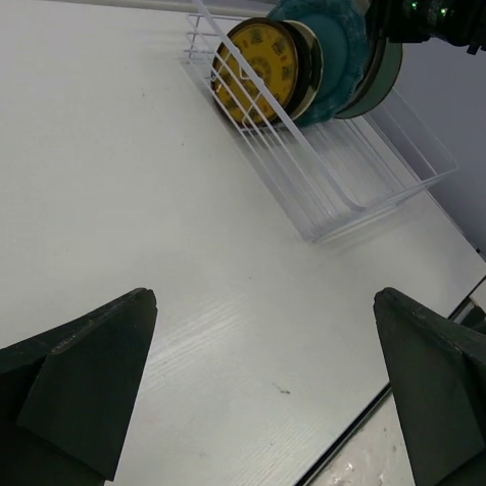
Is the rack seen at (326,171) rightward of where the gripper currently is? yes
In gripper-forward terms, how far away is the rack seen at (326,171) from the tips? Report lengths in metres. 0.30 metres
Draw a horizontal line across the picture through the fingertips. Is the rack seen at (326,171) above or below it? above
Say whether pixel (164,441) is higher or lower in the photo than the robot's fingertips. lower
